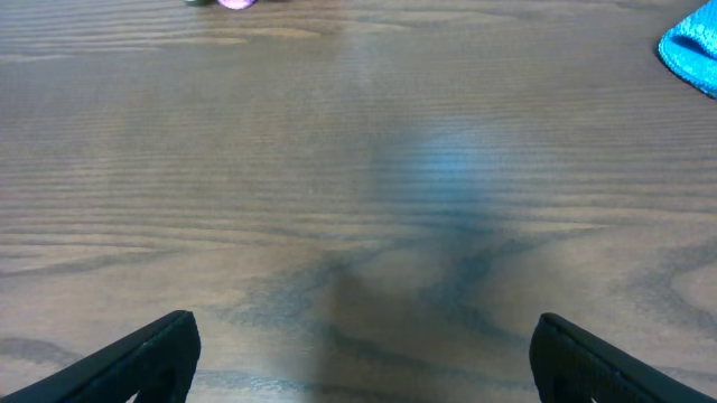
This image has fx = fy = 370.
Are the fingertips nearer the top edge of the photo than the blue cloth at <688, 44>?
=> No.
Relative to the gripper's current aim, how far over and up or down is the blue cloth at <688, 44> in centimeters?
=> Right 23.0 cm, up 6.0 cm.
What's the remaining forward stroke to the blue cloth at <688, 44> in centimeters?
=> Around 20.6 cm.
